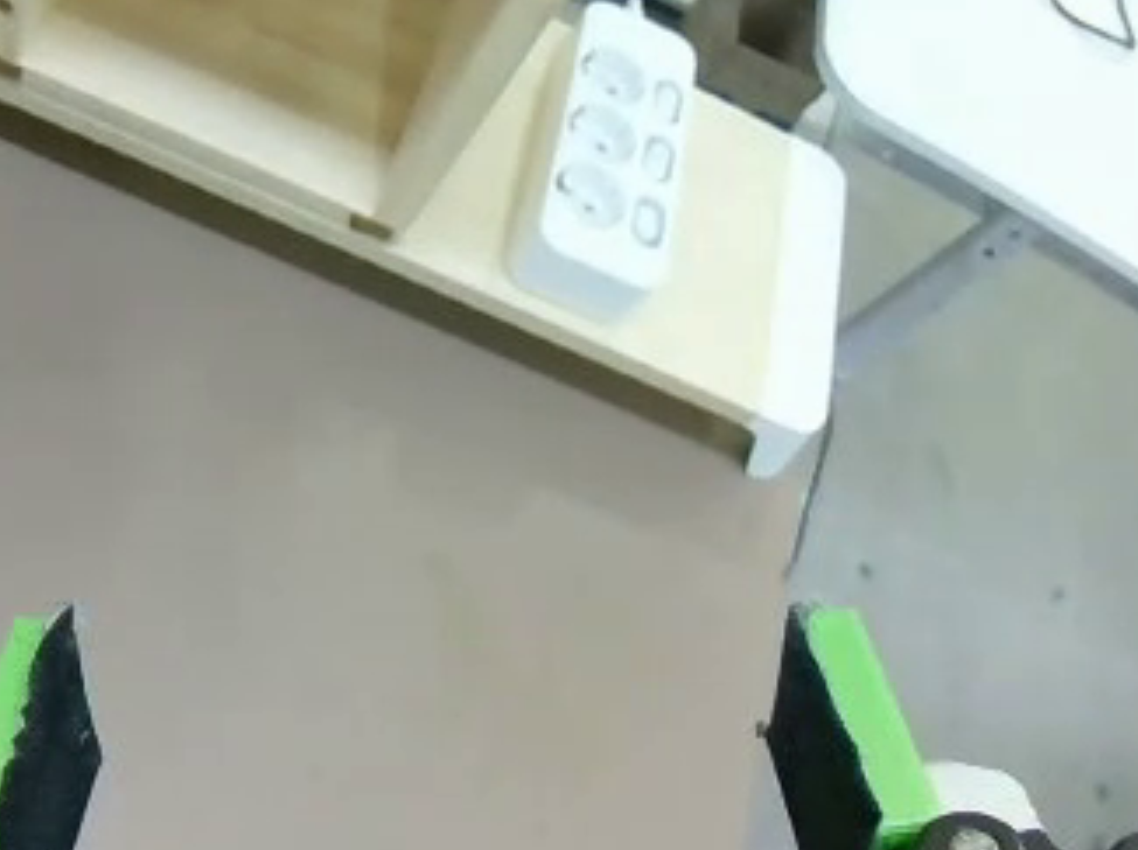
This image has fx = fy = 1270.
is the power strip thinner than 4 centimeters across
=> no
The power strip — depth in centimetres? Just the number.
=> 62.7
